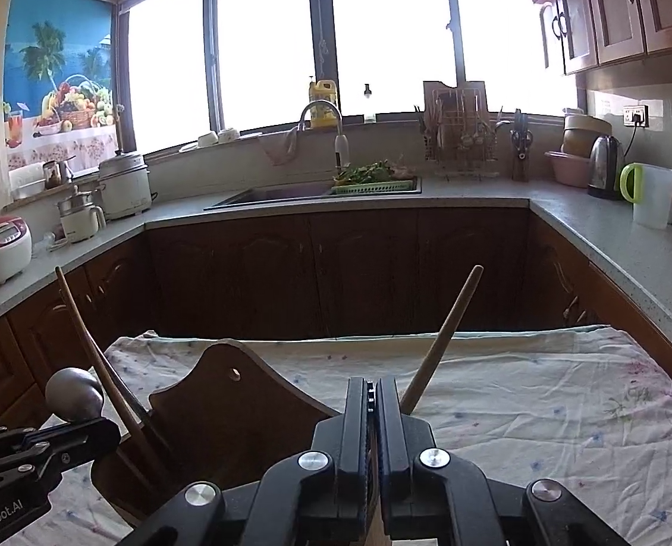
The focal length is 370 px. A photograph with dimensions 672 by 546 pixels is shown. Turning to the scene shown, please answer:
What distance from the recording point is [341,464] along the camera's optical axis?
78mm

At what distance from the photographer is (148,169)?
1877mm

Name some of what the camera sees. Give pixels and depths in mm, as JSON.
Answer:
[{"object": "spoon", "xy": [74, 394], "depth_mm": 148}, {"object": "wooden stick", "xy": [442, 343], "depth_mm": 133}]

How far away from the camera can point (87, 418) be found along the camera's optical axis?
0.484 feet

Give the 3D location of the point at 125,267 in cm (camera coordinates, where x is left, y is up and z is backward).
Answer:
(81.0, 3.1, -124.3)

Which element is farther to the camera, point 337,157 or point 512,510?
point 337,157

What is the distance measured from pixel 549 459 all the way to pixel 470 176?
1341 mm

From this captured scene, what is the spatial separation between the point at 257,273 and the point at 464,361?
40.04 inches

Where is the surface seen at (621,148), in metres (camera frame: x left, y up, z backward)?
(-0.952, 0.442, -0.909)

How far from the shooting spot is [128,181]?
153.2 cm

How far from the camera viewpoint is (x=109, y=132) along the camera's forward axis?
5.980 ft

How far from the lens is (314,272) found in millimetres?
1267

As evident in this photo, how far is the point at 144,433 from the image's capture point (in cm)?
17.5

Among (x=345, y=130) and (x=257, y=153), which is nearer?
(x=345, y=130)

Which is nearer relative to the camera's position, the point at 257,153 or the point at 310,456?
the point at 310,456

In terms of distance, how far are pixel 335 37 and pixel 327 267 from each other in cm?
123.4

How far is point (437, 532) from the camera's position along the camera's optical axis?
0.202ft

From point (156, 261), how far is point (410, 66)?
147.0 cm
